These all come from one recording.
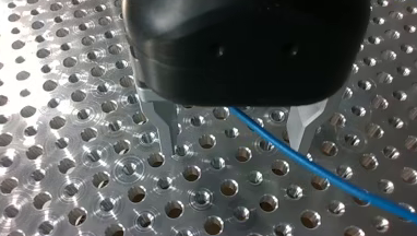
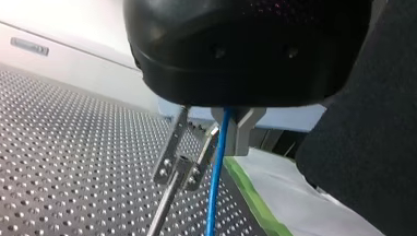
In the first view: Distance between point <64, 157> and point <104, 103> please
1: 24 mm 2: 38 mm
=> 2
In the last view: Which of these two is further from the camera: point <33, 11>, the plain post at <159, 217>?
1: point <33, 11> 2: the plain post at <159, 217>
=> 1
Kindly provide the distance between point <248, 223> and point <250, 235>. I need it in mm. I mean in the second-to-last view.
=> 5 mm.
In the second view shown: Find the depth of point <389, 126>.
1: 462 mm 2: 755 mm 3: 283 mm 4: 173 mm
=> 2
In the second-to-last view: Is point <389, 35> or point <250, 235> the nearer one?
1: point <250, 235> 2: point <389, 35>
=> 1
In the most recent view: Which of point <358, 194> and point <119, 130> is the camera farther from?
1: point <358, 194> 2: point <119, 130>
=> 1
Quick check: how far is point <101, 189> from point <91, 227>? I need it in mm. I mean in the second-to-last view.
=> 19 mm.
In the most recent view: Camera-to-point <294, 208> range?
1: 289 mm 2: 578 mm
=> 2
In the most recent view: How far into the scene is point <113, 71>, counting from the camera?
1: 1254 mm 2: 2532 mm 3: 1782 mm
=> 1
